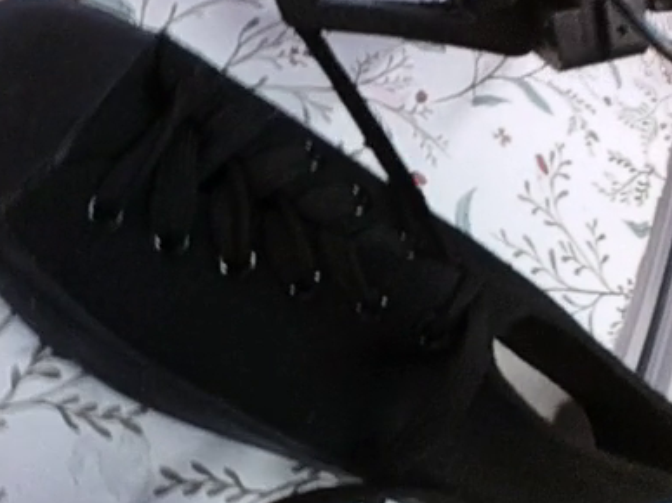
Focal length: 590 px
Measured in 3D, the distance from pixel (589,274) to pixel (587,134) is 8.9 centimetres.
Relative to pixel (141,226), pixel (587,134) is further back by 17.3 centimetres.
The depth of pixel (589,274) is 25.8 centimetres.
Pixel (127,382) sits 13.9 centimetres from the camera.
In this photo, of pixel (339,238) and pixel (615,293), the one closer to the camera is pixel (339,238).
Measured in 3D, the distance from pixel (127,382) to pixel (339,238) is 6.4 centimetres.
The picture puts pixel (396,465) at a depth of 13.6 centimetres.
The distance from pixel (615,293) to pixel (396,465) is 17.7 centimetres.
